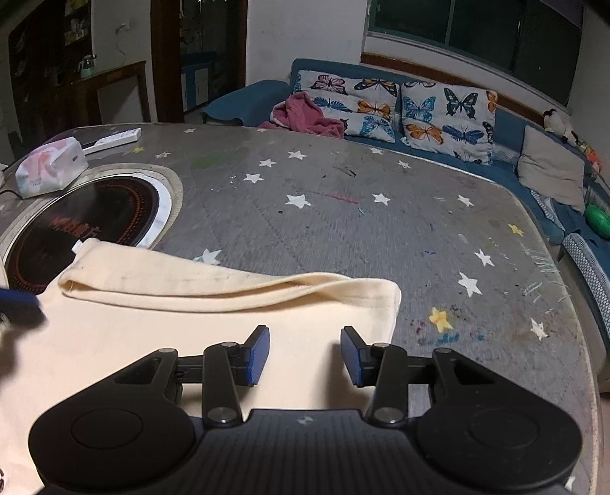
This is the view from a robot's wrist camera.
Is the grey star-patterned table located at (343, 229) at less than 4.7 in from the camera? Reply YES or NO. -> NO.
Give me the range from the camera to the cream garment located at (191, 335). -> Approx. 6.5 in.
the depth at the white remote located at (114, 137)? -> Approx. 16.2 in.
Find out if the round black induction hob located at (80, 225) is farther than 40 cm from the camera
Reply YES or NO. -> NO.
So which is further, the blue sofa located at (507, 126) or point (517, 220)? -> The blue sofa located at (507, 126).
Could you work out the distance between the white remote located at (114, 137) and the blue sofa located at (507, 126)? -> Approx. 77.0 in.
